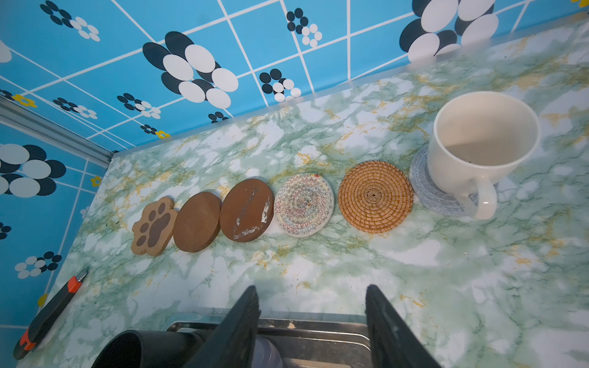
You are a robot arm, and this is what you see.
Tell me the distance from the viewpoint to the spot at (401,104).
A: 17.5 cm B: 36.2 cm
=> B
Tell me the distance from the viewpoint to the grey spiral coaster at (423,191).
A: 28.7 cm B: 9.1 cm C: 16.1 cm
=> A
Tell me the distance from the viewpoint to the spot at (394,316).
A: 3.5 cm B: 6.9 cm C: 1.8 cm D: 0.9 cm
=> B
